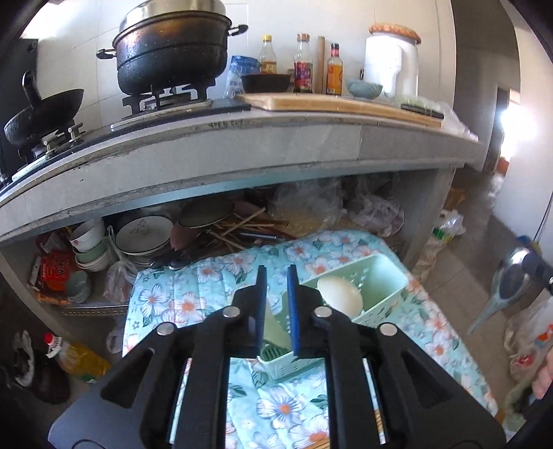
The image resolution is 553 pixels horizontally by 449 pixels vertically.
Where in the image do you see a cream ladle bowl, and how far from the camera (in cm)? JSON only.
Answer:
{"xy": [340, 295], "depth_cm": 19.1}

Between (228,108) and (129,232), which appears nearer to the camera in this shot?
(228,108)

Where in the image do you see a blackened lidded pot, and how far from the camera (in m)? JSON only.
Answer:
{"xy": [173, 52], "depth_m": 0.265}

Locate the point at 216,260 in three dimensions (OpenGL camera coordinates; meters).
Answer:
(-0.131, -0.087, -0.431)

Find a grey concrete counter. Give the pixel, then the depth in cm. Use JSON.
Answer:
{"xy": [242, 152], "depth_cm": 25.2}

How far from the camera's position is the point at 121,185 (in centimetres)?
21.7

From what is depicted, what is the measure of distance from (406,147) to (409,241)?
453mm

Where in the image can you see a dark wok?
[41, 111]

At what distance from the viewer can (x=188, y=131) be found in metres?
0.216

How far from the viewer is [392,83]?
0.544m

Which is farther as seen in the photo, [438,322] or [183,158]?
[438,322]

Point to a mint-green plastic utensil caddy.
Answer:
(377, 287)

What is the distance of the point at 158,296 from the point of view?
1.114ft

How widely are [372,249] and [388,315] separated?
181 millimetres

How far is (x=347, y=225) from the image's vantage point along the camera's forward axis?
2.189 feet

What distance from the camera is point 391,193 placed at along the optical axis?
68.8 cm

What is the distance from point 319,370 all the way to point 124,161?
38.0 centimetres

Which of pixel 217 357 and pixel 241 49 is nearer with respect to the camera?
pixel 217 357

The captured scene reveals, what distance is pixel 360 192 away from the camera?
26.62 inches

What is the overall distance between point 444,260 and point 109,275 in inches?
66.95

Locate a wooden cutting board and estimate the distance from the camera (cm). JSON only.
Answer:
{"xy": [339, 105], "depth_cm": 28.2}

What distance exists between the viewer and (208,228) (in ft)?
1.985

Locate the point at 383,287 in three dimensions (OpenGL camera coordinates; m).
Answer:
(0.132, -0.084, -0.232)
